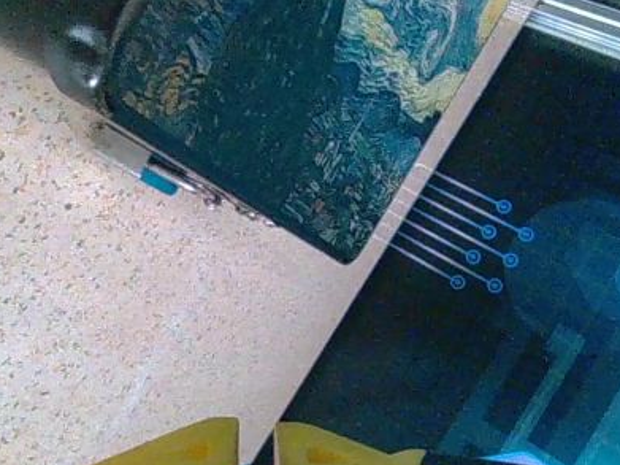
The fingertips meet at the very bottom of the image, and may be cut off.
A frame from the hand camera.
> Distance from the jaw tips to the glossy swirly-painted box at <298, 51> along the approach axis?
4.3in
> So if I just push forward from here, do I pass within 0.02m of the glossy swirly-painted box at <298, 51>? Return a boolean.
False
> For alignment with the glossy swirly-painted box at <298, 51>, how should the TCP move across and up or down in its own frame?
Right: 0.4in, up: 1.5in
